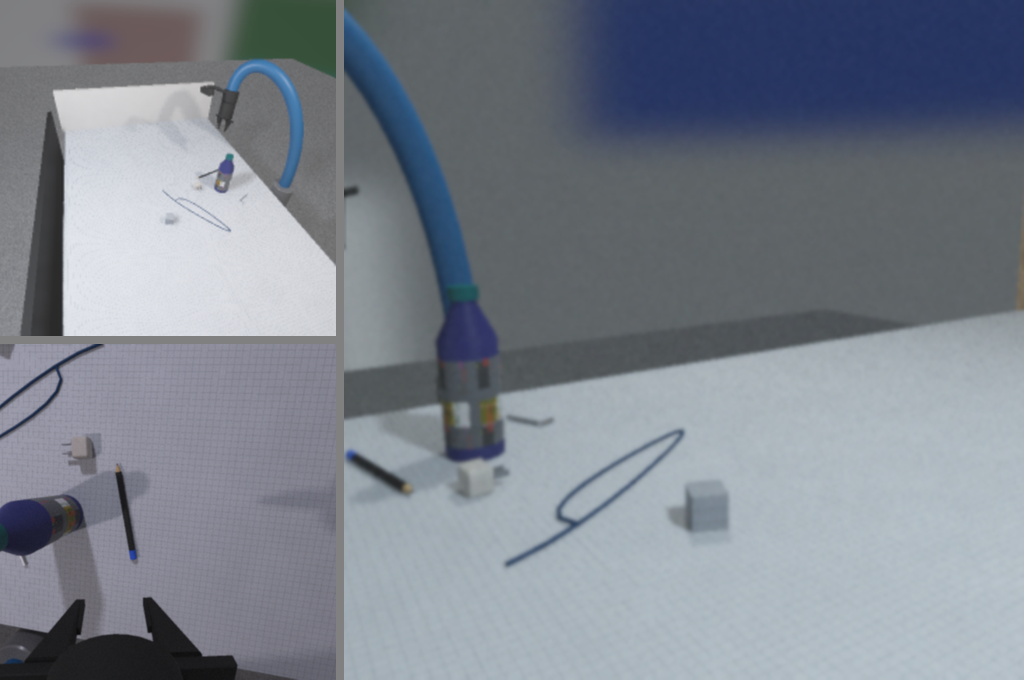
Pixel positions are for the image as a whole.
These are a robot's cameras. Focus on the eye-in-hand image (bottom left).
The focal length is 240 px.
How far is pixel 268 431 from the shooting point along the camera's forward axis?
34.6 cm

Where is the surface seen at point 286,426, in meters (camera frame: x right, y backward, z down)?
(0.146, -0.345, -0.109)

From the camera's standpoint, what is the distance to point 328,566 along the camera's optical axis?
1.209 feet

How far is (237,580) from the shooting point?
36.9 cm

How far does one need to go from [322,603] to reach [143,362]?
0.40m

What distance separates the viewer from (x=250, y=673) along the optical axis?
51.28 inches

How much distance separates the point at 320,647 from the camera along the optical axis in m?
0.38

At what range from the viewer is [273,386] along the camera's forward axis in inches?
13.35

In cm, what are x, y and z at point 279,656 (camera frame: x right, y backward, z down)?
(15.3, -38.4, 20.5)

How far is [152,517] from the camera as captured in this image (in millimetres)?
357

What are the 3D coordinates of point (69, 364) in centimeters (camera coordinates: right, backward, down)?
(-14.1, -32.8, -21.1)

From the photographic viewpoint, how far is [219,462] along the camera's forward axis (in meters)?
0.35

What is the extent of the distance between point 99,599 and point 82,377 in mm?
331

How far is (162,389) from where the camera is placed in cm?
33.6

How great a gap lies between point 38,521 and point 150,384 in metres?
0.24
